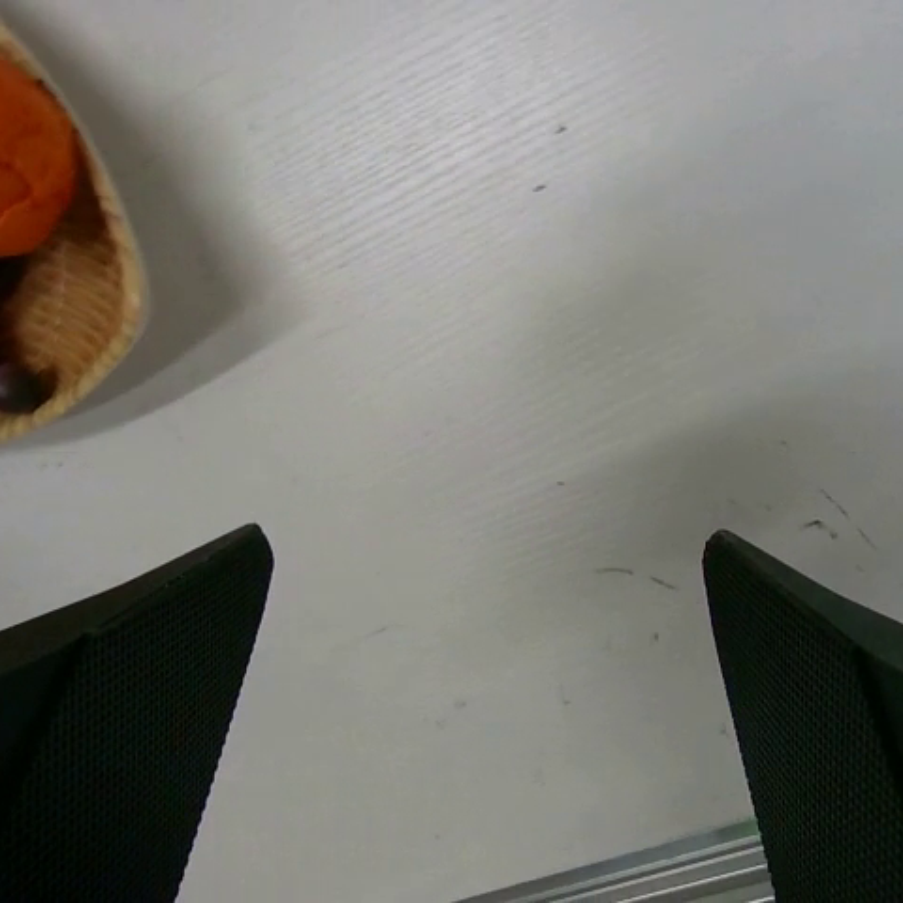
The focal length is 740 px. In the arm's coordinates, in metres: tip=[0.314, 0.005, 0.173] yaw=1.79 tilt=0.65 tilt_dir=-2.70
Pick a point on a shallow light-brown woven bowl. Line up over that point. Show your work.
Shallow light-brown woven bowl: pixel (78, 311)
Spot straight below the gripper: (567, 405)
Offset right in the picture ≈ -0.199 m
Offset up in the picture ≈ 0.037 m
Picture right, in the arm's axes = (cos(yaw), sin(yaw)) = (cos(1.79), sin(1.79)) = (-0.217, 0.976)
Picture up, in the arm's axes = (-sin(yaw), cos(yaw)) = (-0.976, -0.217)
Move = offset right · picture right + offset up · picture up = -0.199 · (-0.217, 0.976) + 0.037 · (-0.976, -0.217) = (0.007, -0.202) m
New position = tip + move = (0.314, 0.005) + (0.007, -0.202) = (0.321, -0.197) m
Length of the move = √(0.007² + (-0.202)²) = 0.202 m
Lined up before the move (within 0.02 m)? 0.202 ≥ 0.02, so no
